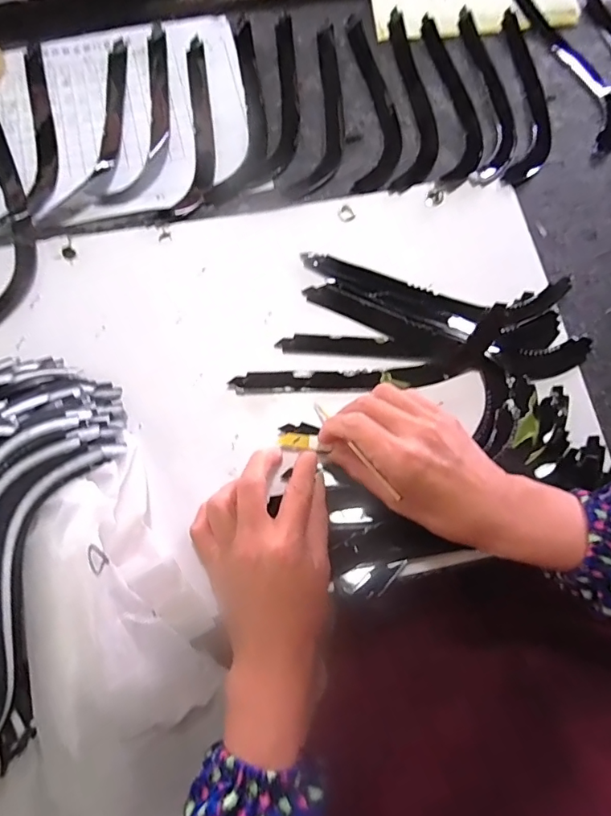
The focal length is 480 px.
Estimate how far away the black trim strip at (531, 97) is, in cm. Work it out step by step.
Opposite edges: (514, 13), (514, 188)
Physical size ≈ 16.9 cm
Apparent size = 188 − 13 = 175 px
Depth = focal length × physical size ÷ apparent size = 480 × 16.9 ÷ 175 = 46.4 cm
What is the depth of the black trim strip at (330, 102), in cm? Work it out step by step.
Opposite edges: (332, 26), (297, 200)
Physical size ≈ 16.8 cm
Apparent size = √((332 − 297)² + (200 − 26)²) = 177 px
Depth = focal length × physical size ÷ apparent size = 480 × 16.8 ÷ 177 = 45.6 cm
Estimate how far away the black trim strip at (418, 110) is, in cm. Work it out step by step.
Opposite edges: (400, 12), (400, 192)
Physical size ≈ 17.2 cm
Apparent size = 192 − 12 = 180 px
Depth = focal length × physical size ÷ apparent size = 480 × 17.2 ÷ 180 = 45.9 cm
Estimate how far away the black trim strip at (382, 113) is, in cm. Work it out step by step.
Opposite edges: (361, 19), (366, 193)
Physical size ≈ 16.3 cm
Apparent size = √((366 − 361)² + (193 − 19)²) = 174 px
Depth = focal length × physical size ÷ apparent size = 480 × 16.3 ÷ 174 = 45.0 cm
